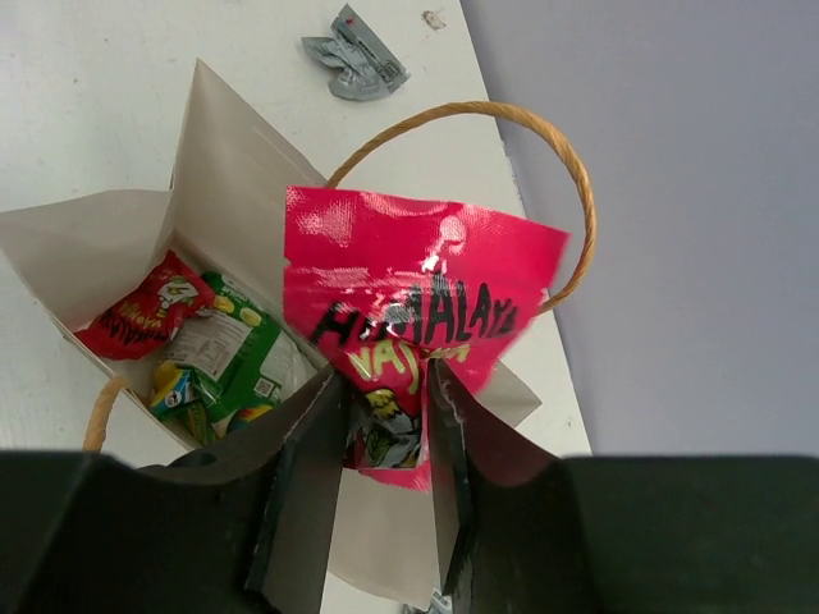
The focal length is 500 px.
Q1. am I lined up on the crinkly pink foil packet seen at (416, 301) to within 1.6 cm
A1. no

